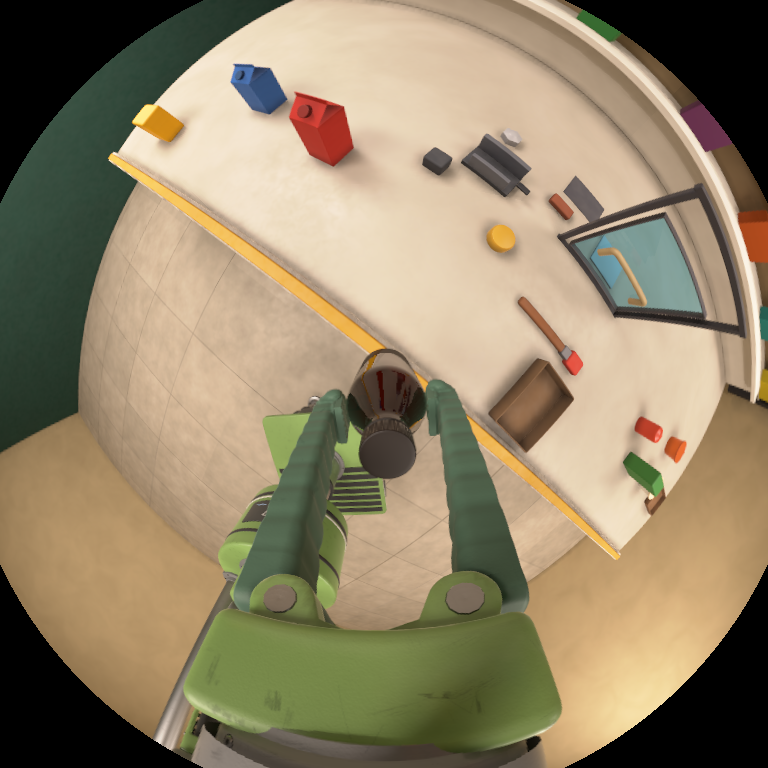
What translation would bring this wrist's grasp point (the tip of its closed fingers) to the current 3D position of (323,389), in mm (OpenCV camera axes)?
(-380, 13, 1331)

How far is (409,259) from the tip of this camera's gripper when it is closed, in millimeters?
428

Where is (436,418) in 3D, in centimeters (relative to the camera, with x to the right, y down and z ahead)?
(4.1, 2.7, 19.6)

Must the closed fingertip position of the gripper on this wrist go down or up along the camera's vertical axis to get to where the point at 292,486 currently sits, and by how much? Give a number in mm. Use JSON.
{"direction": "down", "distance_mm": 24}

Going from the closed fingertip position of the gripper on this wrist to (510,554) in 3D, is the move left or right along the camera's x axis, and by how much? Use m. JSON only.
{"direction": "right", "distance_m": 0.033}

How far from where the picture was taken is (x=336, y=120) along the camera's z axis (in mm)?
316

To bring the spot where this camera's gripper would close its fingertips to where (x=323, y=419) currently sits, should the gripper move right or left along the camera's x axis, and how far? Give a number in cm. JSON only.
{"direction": "left", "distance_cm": 4.6}

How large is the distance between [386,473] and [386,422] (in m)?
0.03

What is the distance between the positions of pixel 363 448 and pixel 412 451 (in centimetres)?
2.8

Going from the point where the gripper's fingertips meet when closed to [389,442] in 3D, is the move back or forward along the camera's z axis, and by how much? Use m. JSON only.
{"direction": "back", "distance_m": 0.091}

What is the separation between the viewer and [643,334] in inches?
21.23

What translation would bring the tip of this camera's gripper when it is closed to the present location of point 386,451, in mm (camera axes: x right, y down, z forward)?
(-1, 17, -90)

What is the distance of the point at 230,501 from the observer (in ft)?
6.09

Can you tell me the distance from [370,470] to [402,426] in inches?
1.29

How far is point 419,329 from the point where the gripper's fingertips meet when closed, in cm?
37.6

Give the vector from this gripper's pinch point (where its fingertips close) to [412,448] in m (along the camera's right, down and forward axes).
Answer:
(0.014, 0.016, -0.090)

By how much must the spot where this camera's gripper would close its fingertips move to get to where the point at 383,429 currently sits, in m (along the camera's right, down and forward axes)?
(-0.003, 0.004, -0.091)

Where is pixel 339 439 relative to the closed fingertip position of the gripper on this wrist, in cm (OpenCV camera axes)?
(-3.9, 2.4, -3.0)

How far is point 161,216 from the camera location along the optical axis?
1223mm

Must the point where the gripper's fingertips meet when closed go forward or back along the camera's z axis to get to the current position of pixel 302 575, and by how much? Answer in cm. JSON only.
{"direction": "back", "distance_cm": 17.0}
